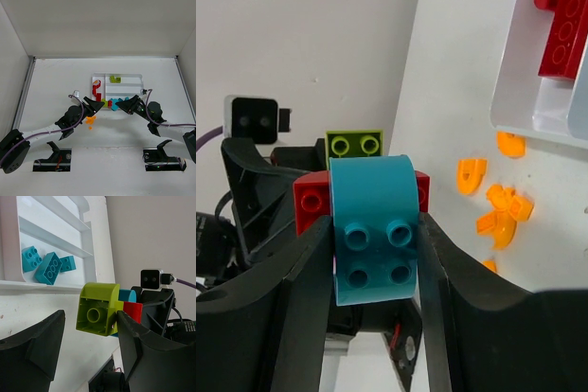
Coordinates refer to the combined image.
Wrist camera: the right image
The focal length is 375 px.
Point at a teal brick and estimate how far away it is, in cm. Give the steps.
Position in the image: (374, 194)
Edges: (372, 157), (380, 302)
Size in the image = √((380 − 372)² + (302 − 157)²) = 145 px
Real size ≈ 5.7 cm
Depth = focal length × real size ÷ size in the image = 375 × 5.7 ÷ 145 = 14.7 cm
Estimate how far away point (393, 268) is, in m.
0.139
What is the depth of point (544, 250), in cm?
28.2
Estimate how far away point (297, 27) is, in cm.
72.9
